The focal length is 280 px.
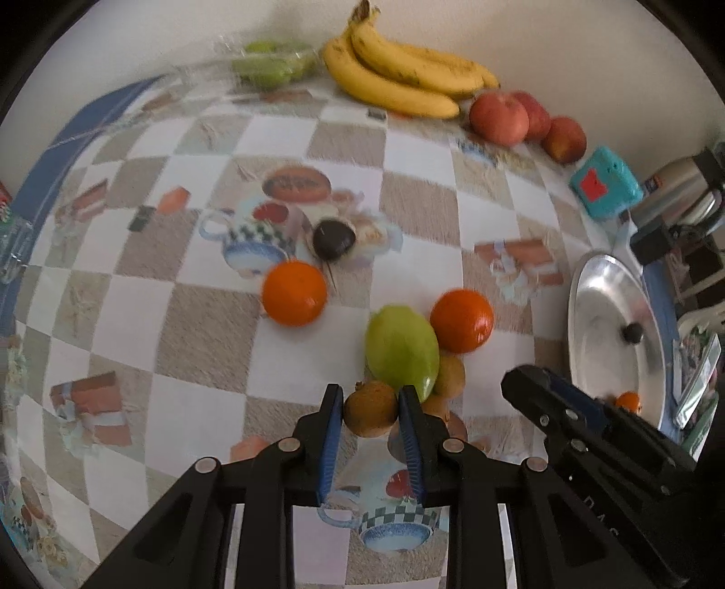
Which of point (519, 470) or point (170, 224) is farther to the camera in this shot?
point (170, 224)

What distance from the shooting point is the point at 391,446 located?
0.491ft

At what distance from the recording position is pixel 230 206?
0.575 feet

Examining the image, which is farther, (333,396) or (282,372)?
(282,372)

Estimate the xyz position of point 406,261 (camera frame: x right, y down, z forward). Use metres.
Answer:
(0.027, -0.040, 0.187)

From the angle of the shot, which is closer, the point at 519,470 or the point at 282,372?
the point at 519,470

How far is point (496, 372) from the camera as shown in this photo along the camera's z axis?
0.579 ft

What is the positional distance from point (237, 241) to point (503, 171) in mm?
267

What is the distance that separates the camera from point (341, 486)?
0.137m

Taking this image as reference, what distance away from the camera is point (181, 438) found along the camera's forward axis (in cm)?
12.6

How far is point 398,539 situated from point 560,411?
120mm

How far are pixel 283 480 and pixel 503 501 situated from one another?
0.209ft

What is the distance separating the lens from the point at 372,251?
0.184 meters

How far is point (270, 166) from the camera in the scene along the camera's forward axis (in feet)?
0.624

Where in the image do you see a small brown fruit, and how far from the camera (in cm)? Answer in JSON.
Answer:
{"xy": [370, 407], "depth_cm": 10.9}

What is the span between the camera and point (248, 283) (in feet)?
0.534

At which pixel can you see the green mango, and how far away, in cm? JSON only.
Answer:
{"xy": [402, 352], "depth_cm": 13.3}

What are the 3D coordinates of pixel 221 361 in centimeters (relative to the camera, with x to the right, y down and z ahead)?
(-8.5, 2.5, 14.6)
